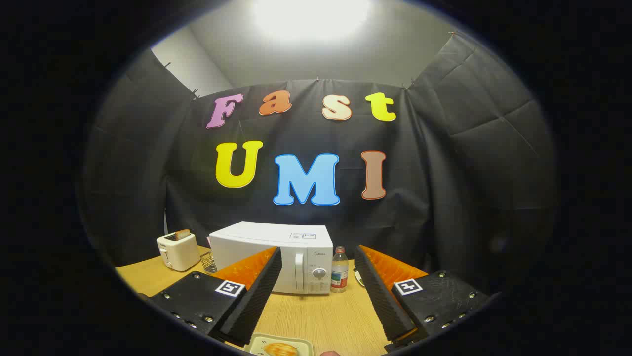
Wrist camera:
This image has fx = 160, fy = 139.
(1) What depth does the camera see the white microwave @ [288, 262] at?
a: 19.3 centimetres b: 81.4 centimetres c: 39.7 centimetres
Solution: c: 39.7 centimetres
(2) Between the point at [298, 104] and the round dial @ [320, 273], which is at greater depth?
a: the round dial @ [320, 273] b: the point at [298, 104]
Solution: b: the point at [298, 104]
(3) From where the camera stands, is the point at [304, 129] or the point at [311, 284] closer?
a: the point at [311, 284] b: the point at [304, 129]
Solution: a: the point at [311, 284]
(4) Tell me the distance between the camera and the point at [272, 213].
a: 79.7 centimetres b: 44.8 centimetres c: 251.6 centimetres d: 141.6 centimetres
Solution: a: 79.7 centimetres
(5) How far away from the viewer does the point at [216, 193] sit?
a: 16.0 centimetres b: 27.3 centimetres c: 46.6 centimetres d: 79.4 centimetres
Solution: d: 79.4 centimetres
(6) How much distance separates the camera from the point at [181, 184]?
a: 127.1 centimetres b: 47.2 centimetres c: 28.8 centimetres d: 77.5 centimetres
Solution: d: 77.5 centimetres
